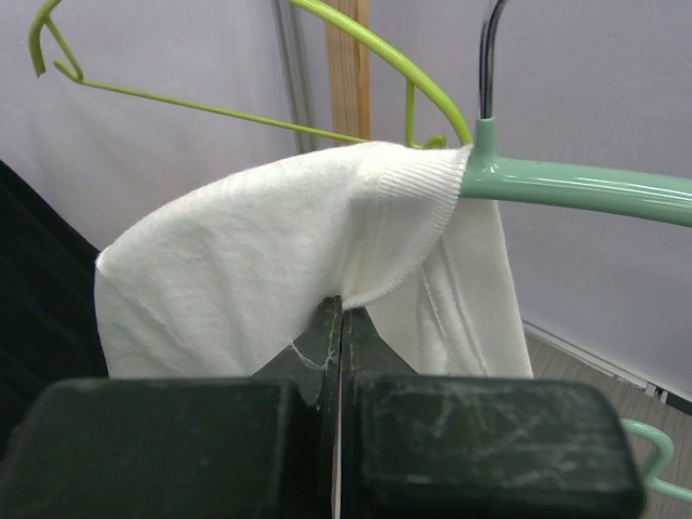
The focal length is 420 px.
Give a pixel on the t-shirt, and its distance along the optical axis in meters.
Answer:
[238, 281], 0.142 meters

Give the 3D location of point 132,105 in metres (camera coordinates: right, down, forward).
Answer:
(-0.271, -0.197, 0.532)

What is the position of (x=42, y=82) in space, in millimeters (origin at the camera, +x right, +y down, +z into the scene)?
(-327, -192, 451)

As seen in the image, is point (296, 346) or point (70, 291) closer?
point (296, 346)

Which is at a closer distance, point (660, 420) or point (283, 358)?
point (283, 358)

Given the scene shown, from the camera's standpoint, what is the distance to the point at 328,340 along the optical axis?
10.4 cm

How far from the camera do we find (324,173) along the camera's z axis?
11.2 cm

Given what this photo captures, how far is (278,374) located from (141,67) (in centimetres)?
56.4

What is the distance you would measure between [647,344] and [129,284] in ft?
2.15

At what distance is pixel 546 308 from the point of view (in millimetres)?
654

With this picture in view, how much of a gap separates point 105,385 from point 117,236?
630 mm

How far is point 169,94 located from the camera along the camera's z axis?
562mm

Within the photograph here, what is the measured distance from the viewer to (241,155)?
0.70 meters

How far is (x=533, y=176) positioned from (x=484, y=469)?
7.2 cm

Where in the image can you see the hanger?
(584,184)

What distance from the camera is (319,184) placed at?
0.11 metres

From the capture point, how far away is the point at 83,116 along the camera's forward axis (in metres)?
0.49

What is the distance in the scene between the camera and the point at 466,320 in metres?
0.13

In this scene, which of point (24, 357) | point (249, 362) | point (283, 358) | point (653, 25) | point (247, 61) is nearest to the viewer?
point (283, 358)
